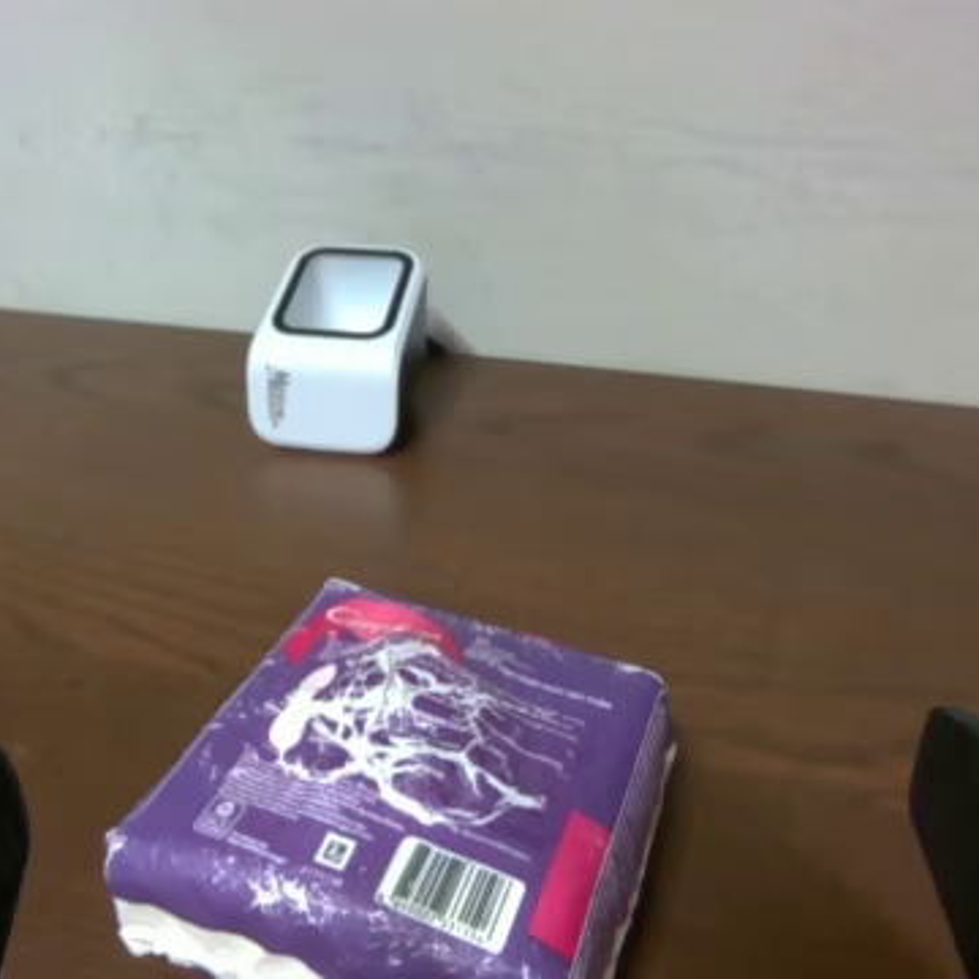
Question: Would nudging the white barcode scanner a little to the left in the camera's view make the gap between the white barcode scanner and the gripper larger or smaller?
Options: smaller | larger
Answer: larger

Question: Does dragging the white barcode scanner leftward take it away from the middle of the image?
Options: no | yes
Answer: yes

